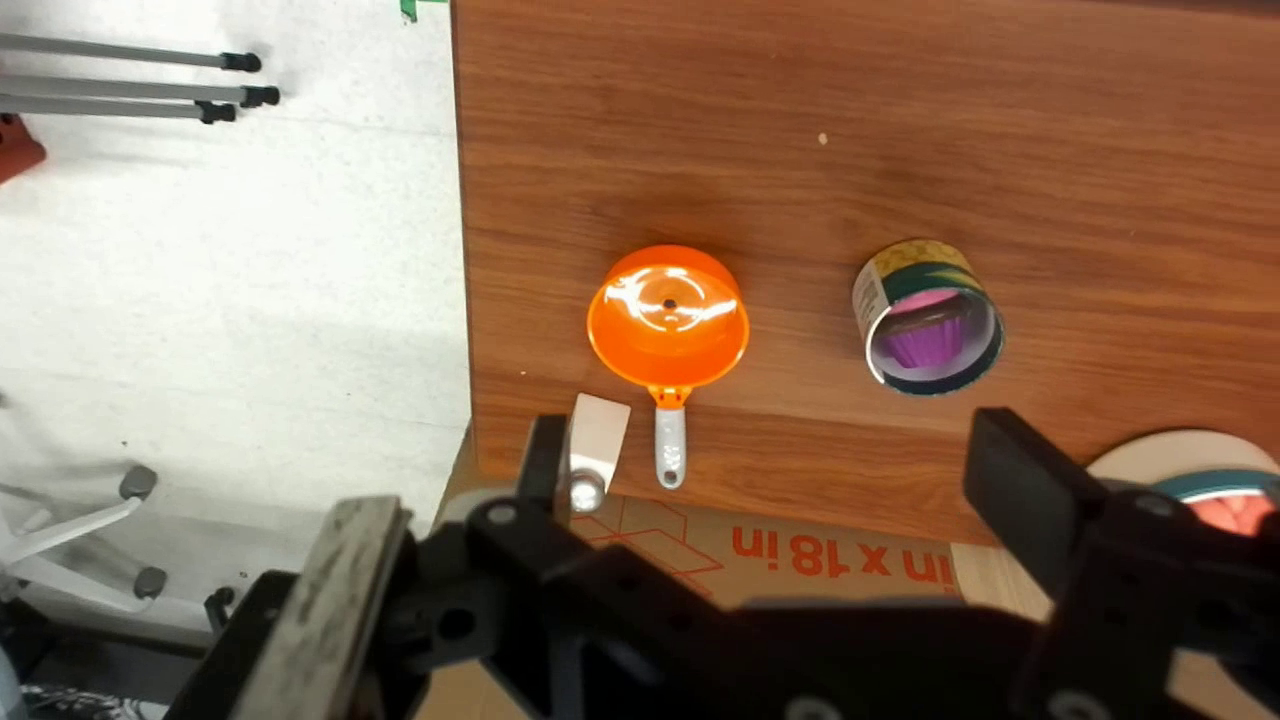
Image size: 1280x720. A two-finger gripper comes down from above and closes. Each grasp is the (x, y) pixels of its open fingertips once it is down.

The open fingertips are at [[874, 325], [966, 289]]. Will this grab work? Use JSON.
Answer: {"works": false, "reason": "too_narrow"}

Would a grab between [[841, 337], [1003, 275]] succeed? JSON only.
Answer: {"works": true}

